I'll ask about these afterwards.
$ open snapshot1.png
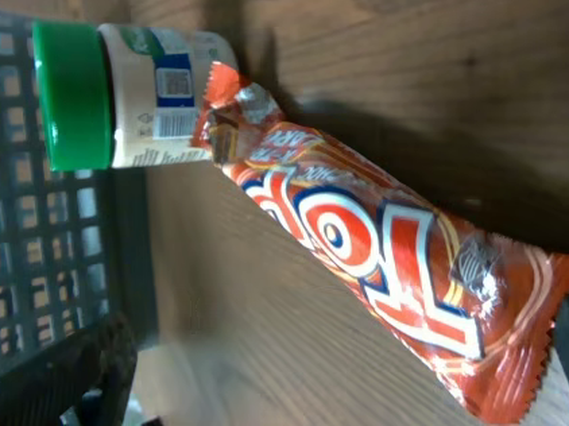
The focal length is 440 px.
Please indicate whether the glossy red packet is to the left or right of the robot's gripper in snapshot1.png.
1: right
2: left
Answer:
1
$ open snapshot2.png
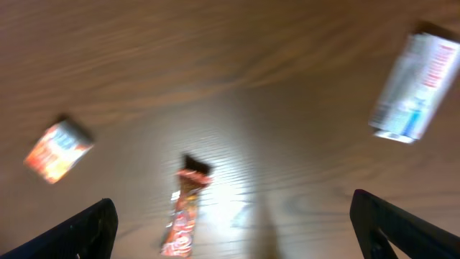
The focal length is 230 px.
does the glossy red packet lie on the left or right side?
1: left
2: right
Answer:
1
